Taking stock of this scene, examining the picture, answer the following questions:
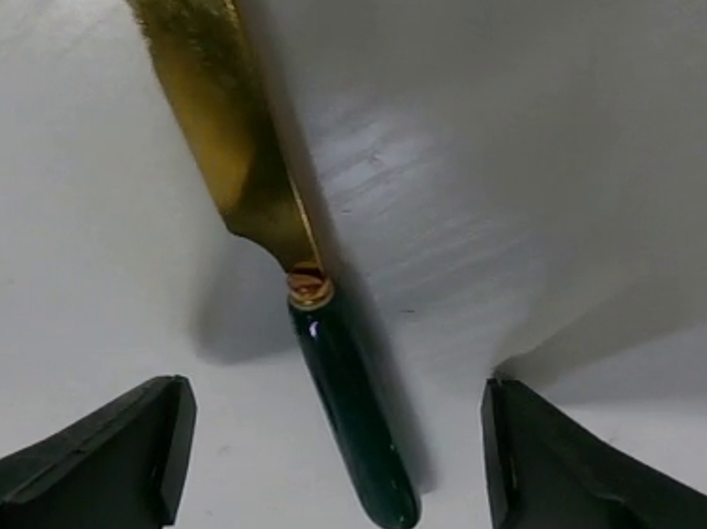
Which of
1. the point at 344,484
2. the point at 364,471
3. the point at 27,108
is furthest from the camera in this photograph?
the point at 344,484

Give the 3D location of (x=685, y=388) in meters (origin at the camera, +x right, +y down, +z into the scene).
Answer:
(0.063, 0.024, 0.139)

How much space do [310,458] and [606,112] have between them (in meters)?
0.114

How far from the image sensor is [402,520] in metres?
0.174

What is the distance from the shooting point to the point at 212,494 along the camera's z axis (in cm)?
20.3

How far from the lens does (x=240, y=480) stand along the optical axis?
0.195 m

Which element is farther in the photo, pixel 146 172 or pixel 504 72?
pixel 146 172

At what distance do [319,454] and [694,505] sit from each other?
10.9cm

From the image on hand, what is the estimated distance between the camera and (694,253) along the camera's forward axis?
11.6cm

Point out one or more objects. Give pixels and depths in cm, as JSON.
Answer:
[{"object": "knife", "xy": [217, 80], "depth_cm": 10.5}]

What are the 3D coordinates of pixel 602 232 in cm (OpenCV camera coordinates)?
(3.9, -0.5, 11.6)

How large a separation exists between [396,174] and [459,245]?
0.057ft

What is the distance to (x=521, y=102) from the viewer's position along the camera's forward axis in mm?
102

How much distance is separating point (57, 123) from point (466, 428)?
10.1 centimetres

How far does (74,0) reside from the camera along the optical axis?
0.337 ft

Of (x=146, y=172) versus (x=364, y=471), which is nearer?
(x=146, y=172)

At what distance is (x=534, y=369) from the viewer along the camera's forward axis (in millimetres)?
142

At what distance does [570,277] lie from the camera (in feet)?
0.405
